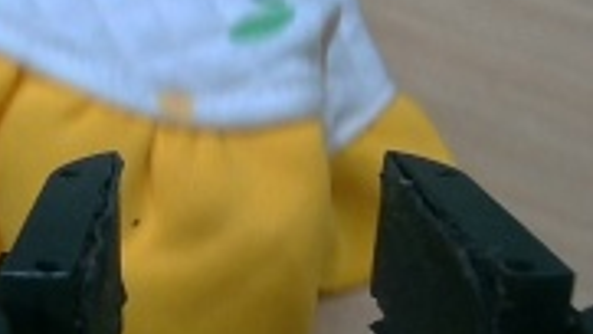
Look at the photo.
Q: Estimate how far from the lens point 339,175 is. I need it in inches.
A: 7.1 inches from the camera.
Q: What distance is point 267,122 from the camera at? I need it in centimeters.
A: It's roughly 14.6 centimeters from the lens.
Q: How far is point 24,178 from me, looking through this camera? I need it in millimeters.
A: I'd say 140 millimeters.
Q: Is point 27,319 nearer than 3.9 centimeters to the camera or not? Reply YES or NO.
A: NO
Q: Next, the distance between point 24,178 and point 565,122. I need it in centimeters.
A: That's roughly 14.2 centimeters.
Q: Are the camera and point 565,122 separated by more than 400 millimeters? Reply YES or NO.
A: NO
